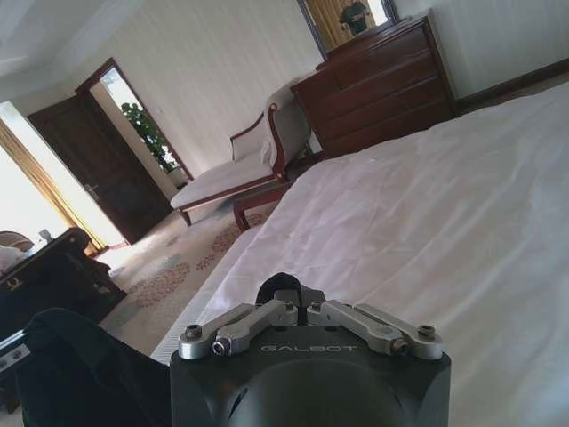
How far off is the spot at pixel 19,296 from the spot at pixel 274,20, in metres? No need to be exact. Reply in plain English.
Best guess: 3.1 m.
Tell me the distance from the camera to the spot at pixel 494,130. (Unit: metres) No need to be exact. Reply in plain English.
I'd estimate 1.1 m.
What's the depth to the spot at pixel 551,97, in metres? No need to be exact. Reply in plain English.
Roughly 1.1 m from the viewpoint.
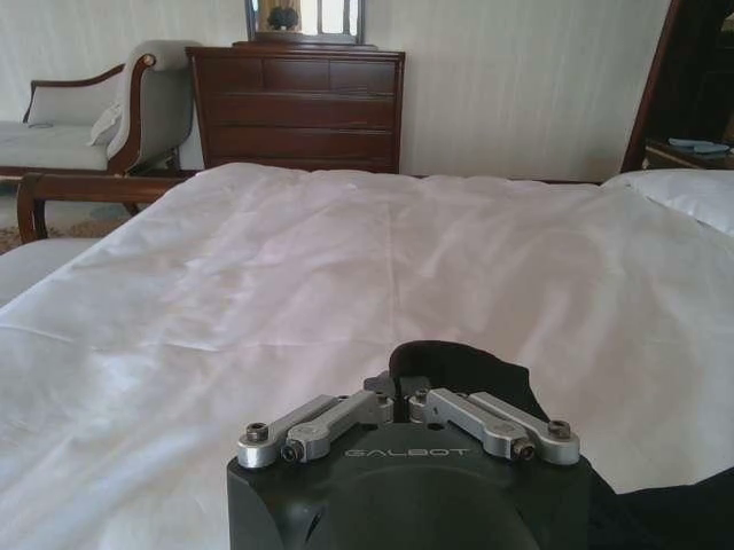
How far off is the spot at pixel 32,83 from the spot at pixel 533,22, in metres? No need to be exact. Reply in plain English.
Best guess: 3.1 m.
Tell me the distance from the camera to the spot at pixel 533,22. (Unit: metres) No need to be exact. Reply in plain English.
I'd estimate 2.7 m.
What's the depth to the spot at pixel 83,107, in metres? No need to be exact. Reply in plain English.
Roughly 2.8 m from the viewpoint.
